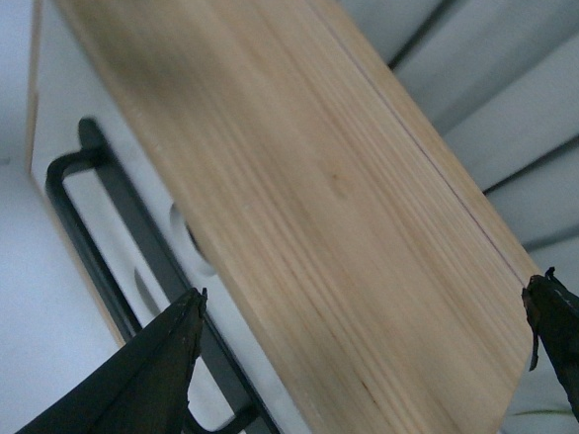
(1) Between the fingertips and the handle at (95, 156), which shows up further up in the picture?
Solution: In the picture, the handle at (95, 156) appears further up.
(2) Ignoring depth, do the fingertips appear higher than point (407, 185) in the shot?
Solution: No.
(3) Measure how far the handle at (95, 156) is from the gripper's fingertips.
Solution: The fingertips are 17.3 centimetres from the handle at (95, 156).
